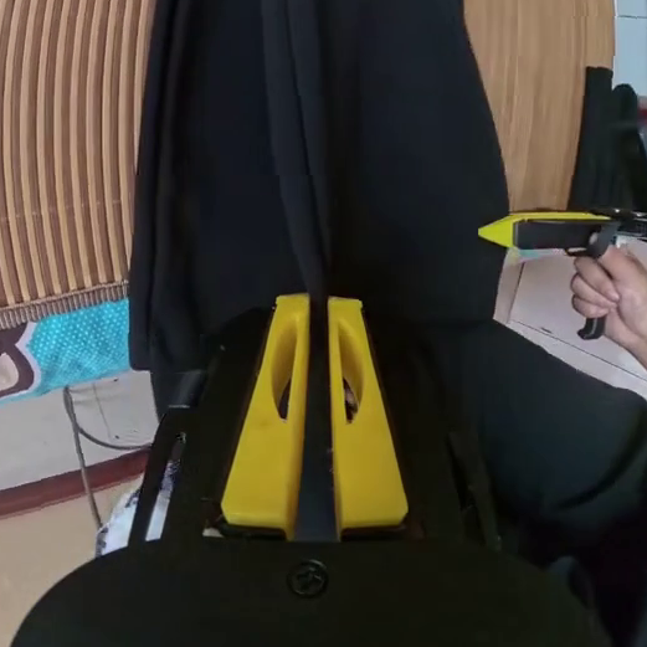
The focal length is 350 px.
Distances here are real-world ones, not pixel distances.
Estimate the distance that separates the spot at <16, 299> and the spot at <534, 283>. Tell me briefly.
Around 3.40 meters.
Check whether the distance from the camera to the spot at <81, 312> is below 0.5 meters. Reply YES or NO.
YES
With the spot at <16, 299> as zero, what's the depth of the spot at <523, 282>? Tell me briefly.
The spot at <523, 282> is farther by 2.67 meters.
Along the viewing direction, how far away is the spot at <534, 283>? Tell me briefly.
Somewhere near 2.83 meters.
